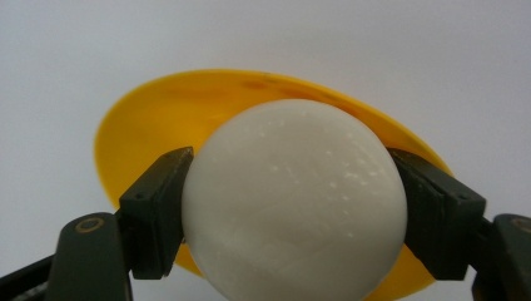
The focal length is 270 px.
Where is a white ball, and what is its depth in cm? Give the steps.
Pixel: (296, 210)
Endpoints: (183, 200), (405, 200)
Size in pixels = 405 - 183 = 222 px
Actual size ≈ 6.3 cm
Depth = focal length × actual size / size in pixels = 270 × 6.3 / 222 = 7.7 cm
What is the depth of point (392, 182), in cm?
7.3
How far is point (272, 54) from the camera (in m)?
0.14
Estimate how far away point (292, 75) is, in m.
0.14
